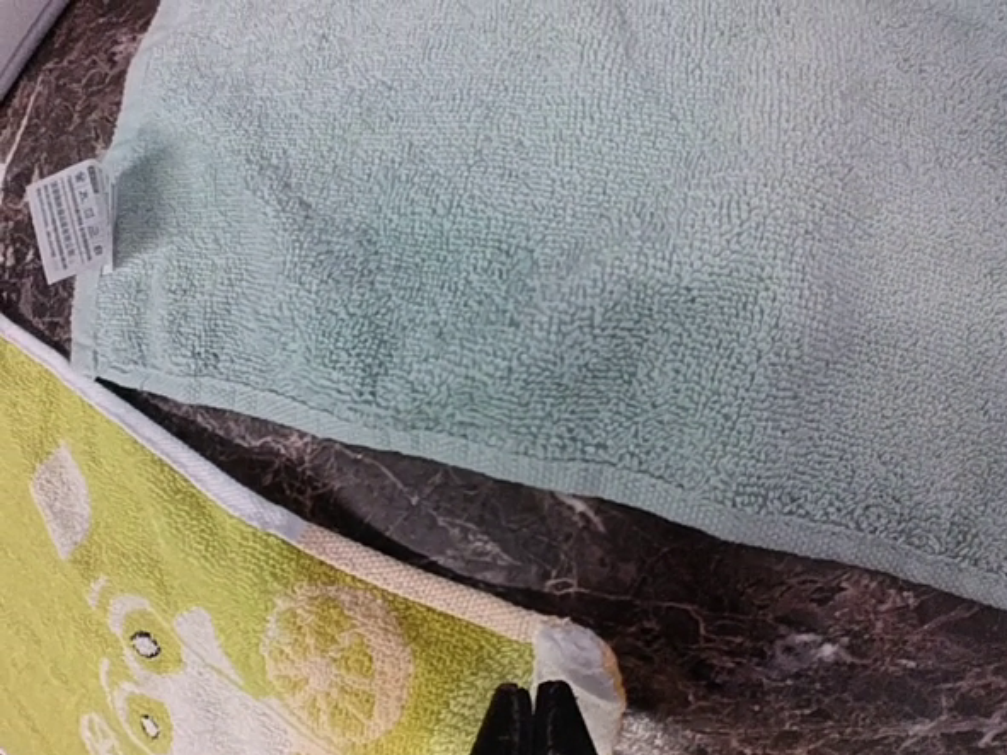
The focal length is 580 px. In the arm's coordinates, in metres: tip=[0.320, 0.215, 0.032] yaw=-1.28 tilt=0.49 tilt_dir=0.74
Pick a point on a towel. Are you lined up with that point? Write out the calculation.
Towel: at (728, 268)
Where the gripper would land: (549, 669)
Offset right in the picture ~ 0.034 m
Offset up in the picture ~ 0.078 m
Picture right, in the arm's axes = (cos(yaw), sin(yaw)) = (cos(-1.28), sin(-1.28)) = (0.287, -0.958)
Picture up, in the arm's axes = (-sin(yaw), cos(yaw)) = (0.958, 0.287)
Move = offset right * picture right + offset up * picture up = 0.034 * (0.287, -0.958) + 0.078 * (0.958, 0.287) = (0.084, -0.010) m
Goal = tip + move = (0.320, 0.215) + (0.084, -0.010) = (0.404, 0.205) m
Distance to move = sqrt(0.084**2 + (-0.010)**2) = 0.085 m
Lined up (within 0.02 m)? 0.085 >= 0.02, so no
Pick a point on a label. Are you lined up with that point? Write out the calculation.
Label: at (74, 203)
Where the gripper would land: (549, 669)
Offset right in the picture ~ -0.117 m
Offset up in the picture ~ 0.106 m
Picture right, in the arm's axes = (cos(yaw), sin(yaw)) = (cos(-1.28), sin(-1.28)) = (0.287, -0.958)
Picture up, in the arm's axes = (-sin(yaw), cos(yaw)) = (0.958, 0.287)
Move = offset right * picture right + offset up * picture up = -0.117 * (0.287, -0.958) + 0.106 * (0.958, 0.287) = (0.068, 0.143) m
Goal = tip + move = (0.320, 0.215) + (0.068, 0.143) = (0.388, 0.358) m
Distance to move = sqrt(0.068**2 + 0.143**2) = 0.158 m
Lined up (within 0.02 m)? 0.158 >= 0.02, so no
